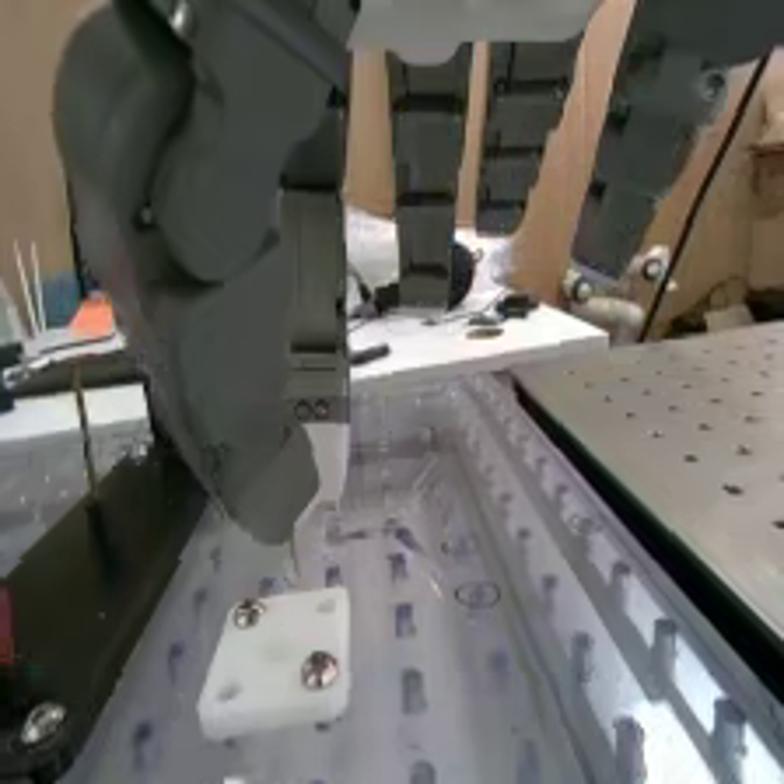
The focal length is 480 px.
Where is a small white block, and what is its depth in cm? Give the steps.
Pixel: (281, 663)
Edges: (211, 665), (348, 665)
Size in pixels = 348 - 211 = 137 px
Actual size ≈ 4.0 cm
Depth = focal length · actual size / size in pixels = 480 · 4.0 / 137 = 14.0 cm
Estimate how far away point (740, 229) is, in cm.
263.0
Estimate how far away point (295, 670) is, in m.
0.132
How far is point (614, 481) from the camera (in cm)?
21.2
